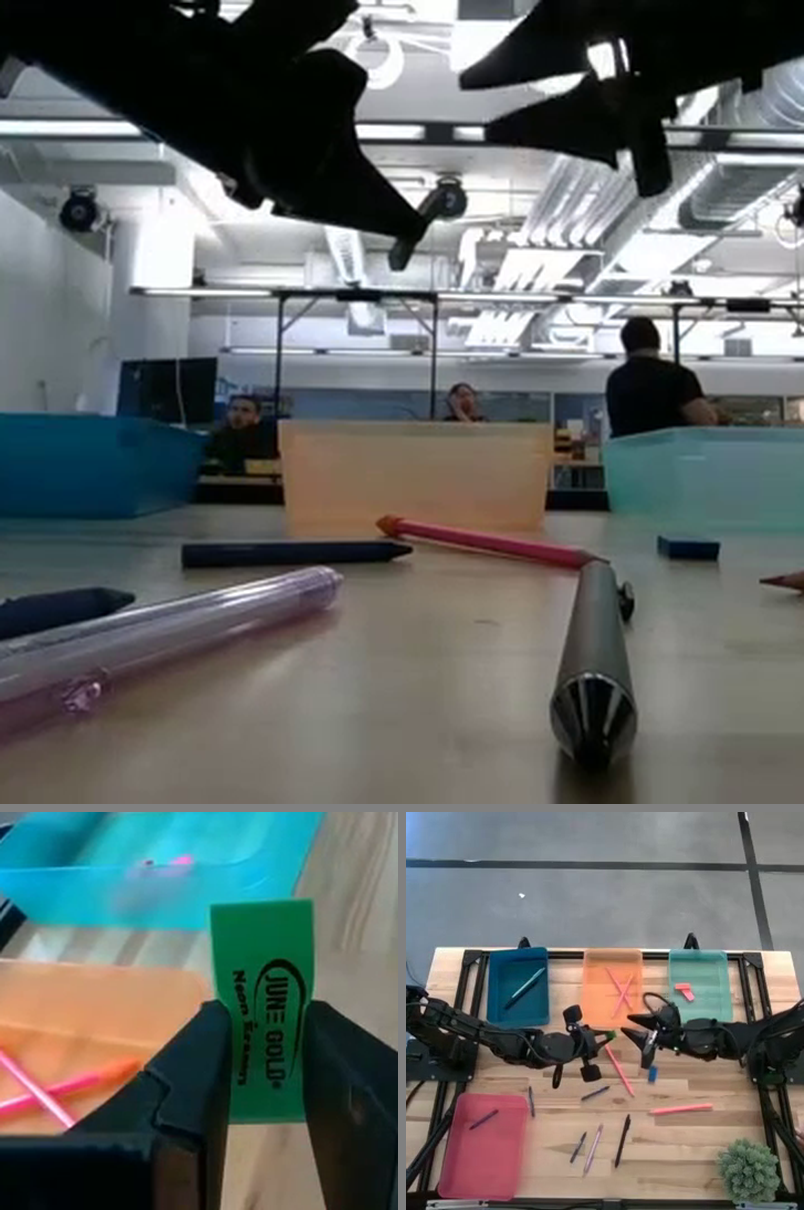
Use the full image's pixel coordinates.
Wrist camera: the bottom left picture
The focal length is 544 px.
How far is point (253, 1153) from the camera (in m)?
0.262
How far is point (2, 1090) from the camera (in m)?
0.341
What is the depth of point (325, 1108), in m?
0.083
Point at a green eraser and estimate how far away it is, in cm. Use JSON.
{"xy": [264, 1032], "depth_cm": 10.3}
